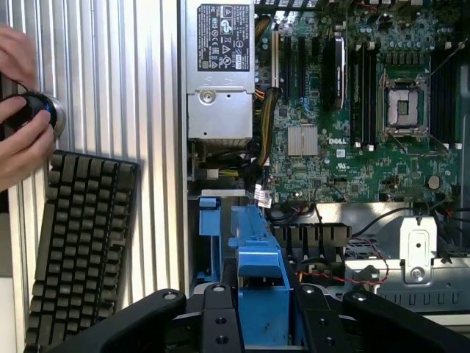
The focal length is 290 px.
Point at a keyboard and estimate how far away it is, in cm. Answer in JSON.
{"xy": [81, 243], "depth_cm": 42.2}
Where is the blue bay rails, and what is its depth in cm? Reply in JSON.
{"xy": [208, 220], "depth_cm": 29.6}
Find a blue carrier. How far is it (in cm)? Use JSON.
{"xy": [259, 283], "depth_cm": 11.8}
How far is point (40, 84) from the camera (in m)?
0.43
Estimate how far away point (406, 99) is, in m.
0.43
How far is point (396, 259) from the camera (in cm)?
36.4
